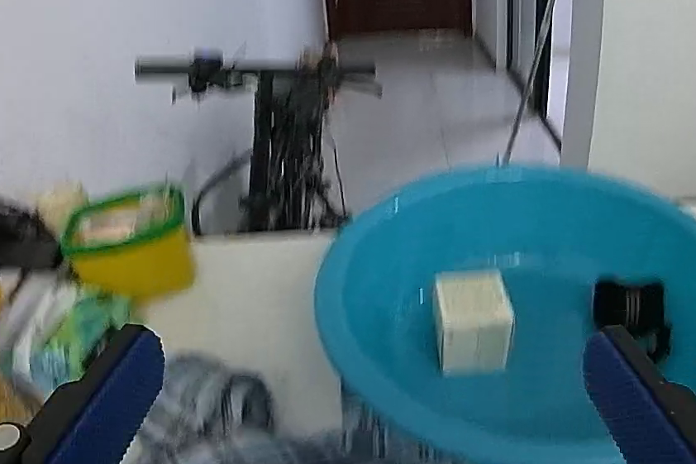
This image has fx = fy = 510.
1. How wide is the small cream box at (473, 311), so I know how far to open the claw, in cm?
About 6.0 cm.
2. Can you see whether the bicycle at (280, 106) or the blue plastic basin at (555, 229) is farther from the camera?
It's the bicycle.
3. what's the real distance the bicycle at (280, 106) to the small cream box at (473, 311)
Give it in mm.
roughly 639 mm
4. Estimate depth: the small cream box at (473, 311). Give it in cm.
37.8 cm, roughly.
